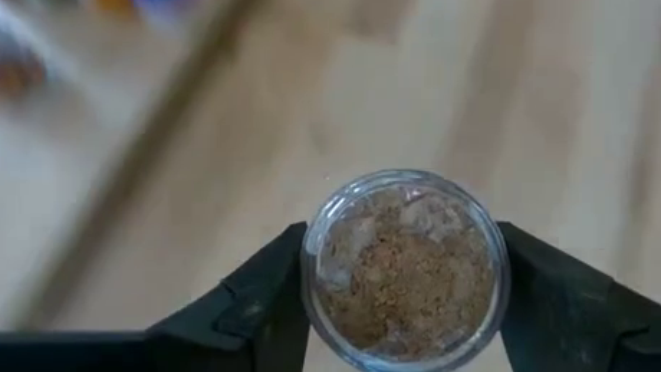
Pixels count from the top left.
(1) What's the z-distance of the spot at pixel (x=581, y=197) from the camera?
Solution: 10.3 inches.
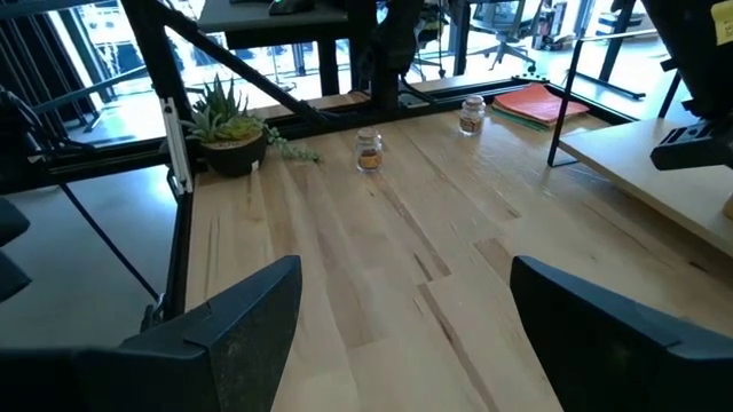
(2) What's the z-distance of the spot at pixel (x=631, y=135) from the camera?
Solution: 21.3 inches.
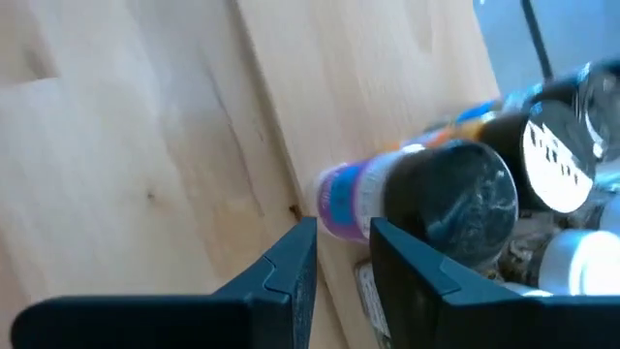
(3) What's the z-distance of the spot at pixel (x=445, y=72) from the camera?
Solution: 9.6 inches.
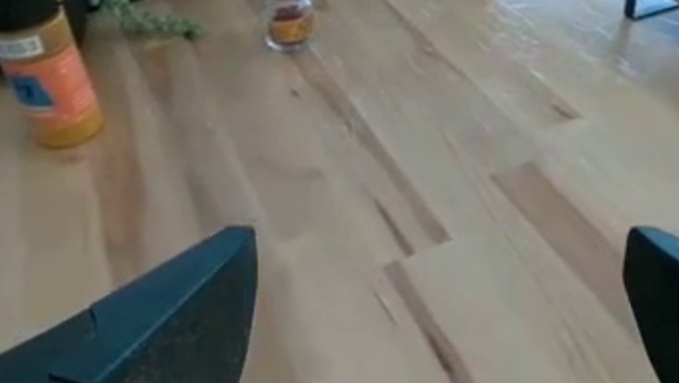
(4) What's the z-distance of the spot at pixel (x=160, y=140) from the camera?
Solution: 17.8 inches.
